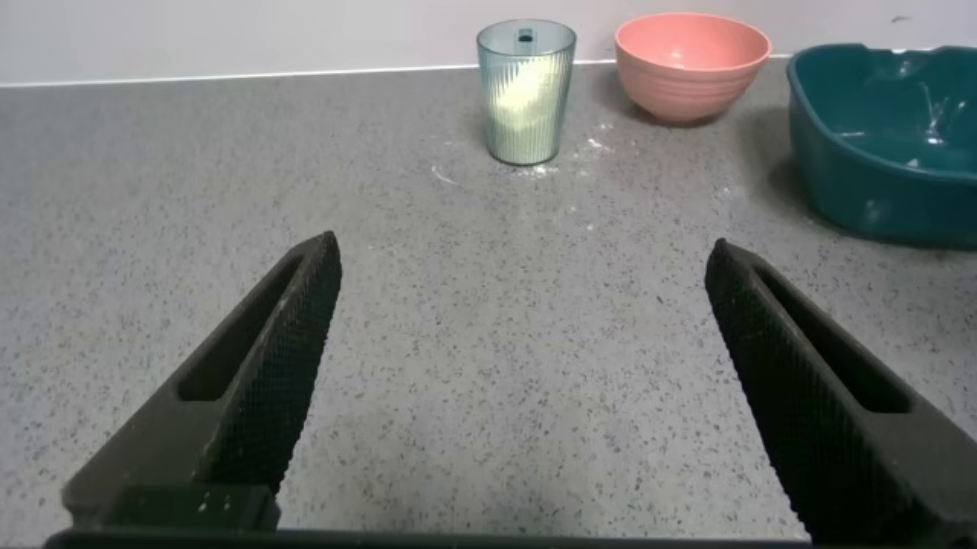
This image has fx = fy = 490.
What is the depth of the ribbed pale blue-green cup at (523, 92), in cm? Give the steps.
True size ~ 7.2 cm
Opposite edges: (483, 92), (567, 92)
Apparent size = 567 - 483 = 84 px
Depth = focal length * true size / apparent size = 490 * 7.2 / 84 = 42.0 cm
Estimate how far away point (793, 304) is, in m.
0.097
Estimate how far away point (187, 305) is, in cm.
36.4
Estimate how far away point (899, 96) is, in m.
0.446
